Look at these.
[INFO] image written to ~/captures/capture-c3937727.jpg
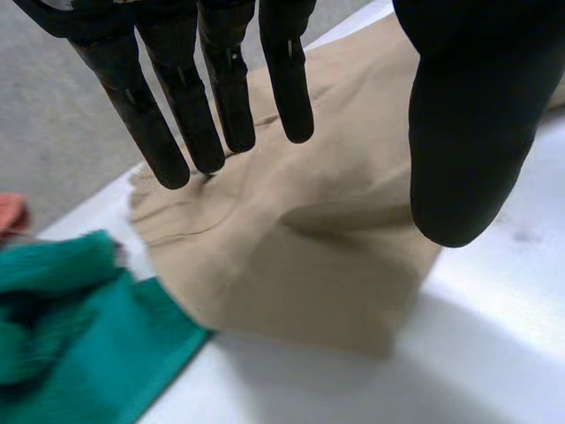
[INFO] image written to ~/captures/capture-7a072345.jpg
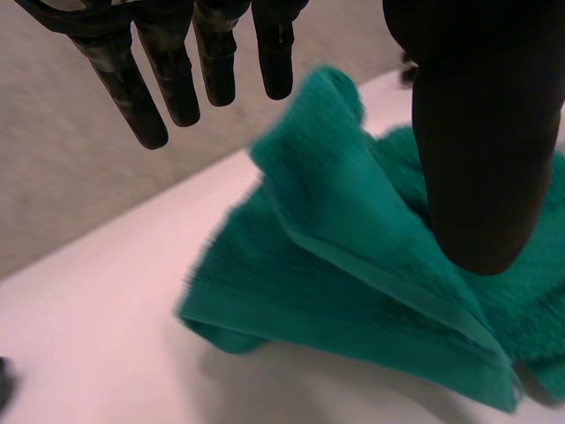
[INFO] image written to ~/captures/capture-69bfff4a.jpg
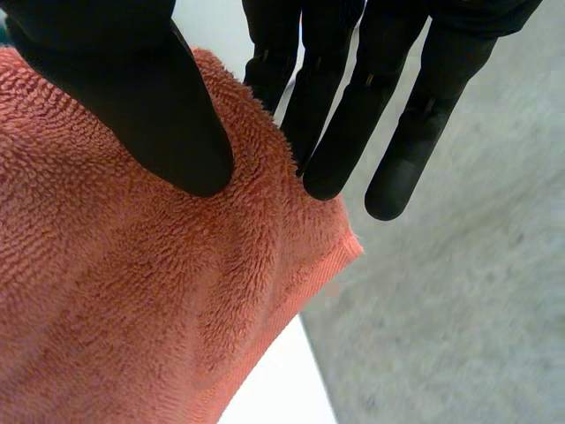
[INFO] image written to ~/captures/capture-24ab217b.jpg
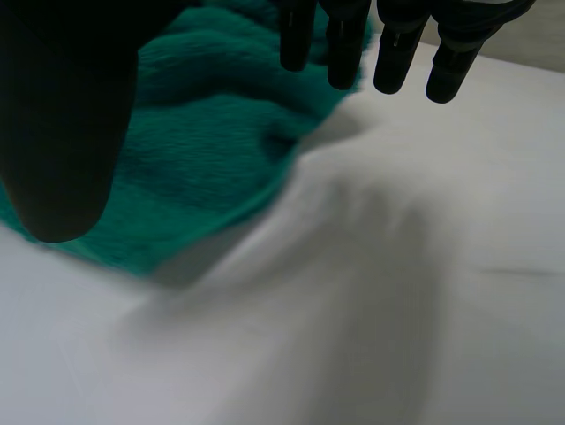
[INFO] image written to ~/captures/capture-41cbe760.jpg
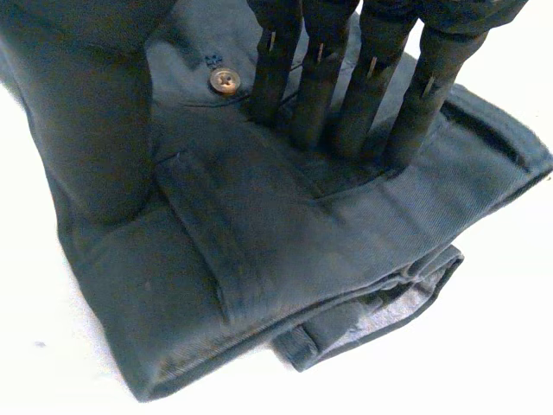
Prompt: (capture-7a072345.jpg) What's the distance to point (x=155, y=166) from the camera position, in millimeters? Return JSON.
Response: {"answer_mm": 663}

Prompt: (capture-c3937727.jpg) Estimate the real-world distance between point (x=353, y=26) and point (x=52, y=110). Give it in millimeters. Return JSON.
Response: {"answer_mm": 627}

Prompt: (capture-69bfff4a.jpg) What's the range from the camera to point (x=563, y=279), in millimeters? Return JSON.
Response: {"answer_mm": 506}

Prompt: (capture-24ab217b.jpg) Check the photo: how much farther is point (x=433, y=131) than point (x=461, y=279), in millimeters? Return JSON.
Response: {"answer_mm": 135}

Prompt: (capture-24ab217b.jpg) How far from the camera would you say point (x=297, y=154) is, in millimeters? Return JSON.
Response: {"answer_mm": 259}

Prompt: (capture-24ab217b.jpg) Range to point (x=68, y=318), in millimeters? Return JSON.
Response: {"answer_mm": 147}

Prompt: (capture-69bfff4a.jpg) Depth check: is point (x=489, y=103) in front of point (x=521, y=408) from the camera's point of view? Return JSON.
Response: {"answer": false}

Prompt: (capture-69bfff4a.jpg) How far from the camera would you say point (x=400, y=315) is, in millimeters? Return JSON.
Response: {"answer_mm": 622}

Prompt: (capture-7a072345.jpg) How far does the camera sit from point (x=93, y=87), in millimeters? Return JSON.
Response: {"answer_mm": 585}

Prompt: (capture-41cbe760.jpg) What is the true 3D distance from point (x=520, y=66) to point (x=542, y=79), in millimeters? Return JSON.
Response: {"answer_mm": 36}

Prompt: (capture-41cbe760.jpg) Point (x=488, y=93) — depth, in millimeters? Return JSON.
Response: {"answer_mm": 528}

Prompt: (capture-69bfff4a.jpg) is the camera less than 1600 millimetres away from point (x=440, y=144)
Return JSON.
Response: {"answer": true}

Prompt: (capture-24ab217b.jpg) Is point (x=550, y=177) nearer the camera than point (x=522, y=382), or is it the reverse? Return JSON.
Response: {"answer": "point (x=522, y=382)"}

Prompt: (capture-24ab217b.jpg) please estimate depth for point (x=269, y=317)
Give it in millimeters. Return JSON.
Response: {"answer_mm": 150}

